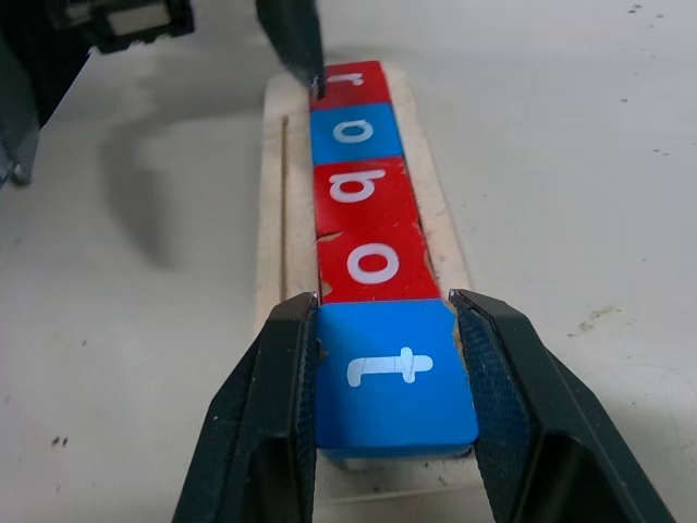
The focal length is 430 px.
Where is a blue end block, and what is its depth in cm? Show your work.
Pixel: (393, 384)
Opposite edges: (392, 300), (397, 455)
Apparent size = √((397 - 392)² + (455 - 300)²) = 155 px
Physical size ≈ 3.3 cm
Distance from the camera = focal length · physical size / apparent size = 430 · 3.3 / 155 = 9.2 cm
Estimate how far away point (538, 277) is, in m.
0.131
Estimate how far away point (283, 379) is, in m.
0.067
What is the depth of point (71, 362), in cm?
12.1
